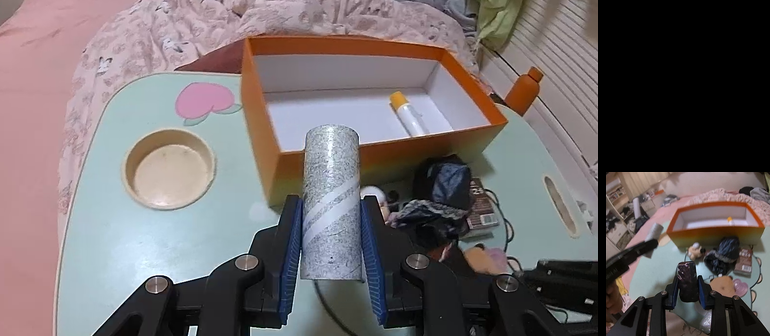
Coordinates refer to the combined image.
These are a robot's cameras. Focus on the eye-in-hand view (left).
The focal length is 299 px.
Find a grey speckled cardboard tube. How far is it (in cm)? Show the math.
Pixel: (330, 205)
Opposite edges: (303, 202), (359, 202)
Span in the image = 359 - 303 = 56 px
Physical span: about 2.1 cm
Depth = focal length * physical span / span in the image = 299 * 2.1 / 56 = 11.2 cm
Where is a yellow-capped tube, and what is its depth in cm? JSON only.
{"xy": [407, 116], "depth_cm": 30.9}
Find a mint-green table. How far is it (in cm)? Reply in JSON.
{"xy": [102, 241], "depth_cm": 15.3}
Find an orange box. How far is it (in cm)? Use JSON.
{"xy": [379, 152], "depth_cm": 20.3}
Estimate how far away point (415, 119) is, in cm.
30.5
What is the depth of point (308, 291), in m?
0.178
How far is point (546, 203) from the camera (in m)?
0.303
